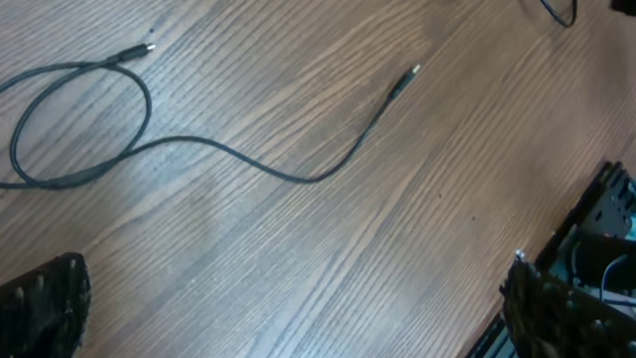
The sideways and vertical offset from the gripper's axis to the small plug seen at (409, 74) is 12 cm to the right and 9 cm down.
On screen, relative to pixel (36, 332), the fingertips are higher.
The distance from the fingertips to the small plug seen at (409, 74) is 41 cm.
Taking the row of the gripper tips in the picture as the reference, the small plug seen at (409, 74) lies above it.
